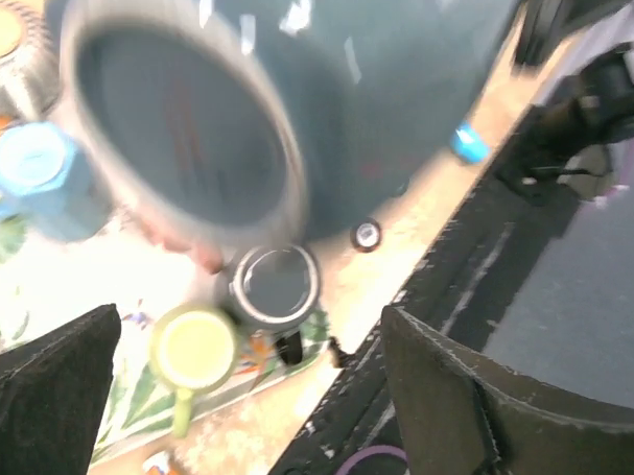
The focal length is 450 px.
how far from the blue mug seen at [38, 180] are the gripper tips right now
26.5 cm.

